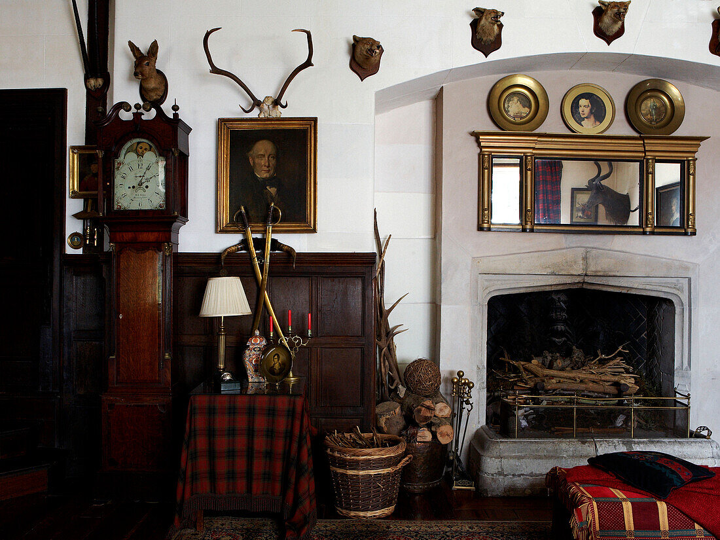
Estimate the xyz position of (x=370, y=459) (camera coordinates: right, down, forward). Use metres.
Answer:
(0.06, 1.06, 3.19)

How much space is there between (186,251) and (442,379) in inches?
77.8

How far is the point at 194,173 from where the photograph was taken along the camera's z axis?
3.82 meters

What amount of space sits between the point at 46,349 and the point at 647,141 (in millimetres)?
4472

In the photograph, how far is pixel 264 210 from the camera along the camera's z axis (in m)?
3.76

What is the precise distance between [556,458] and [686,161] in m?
2.29

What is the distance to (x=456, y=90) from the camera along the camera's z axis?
13.4 feet

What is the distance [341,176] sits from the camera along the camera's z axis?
3.79 metres

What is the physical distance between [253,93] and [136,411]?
217cm

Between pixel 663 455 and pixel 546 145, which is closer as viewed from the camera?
pixel 663 455

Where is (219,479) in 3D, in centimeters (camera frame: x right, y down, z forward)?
(-75, 111, 303)

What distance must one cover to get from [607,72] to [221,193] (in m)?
2.88

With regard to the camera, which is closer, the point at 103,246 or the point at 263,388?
the point at 263,388

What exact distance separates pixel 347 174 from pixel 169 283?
1.34 meters

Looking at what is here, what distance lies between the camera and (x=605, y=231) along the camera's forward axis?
4.04 metres

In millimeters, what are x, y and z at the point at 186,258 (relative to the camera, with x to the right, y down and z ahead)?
(-1136, -77, 3744)

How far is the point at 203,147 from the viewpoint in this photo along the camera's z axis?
12.5 ft

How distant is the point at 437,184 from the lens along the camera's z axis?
4211 millimetres

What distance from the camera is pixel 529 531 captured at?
10.3 ft

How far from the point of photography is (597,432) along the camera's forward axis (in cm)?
393

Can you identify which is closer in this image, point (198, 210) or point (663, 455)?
point (663, 455)
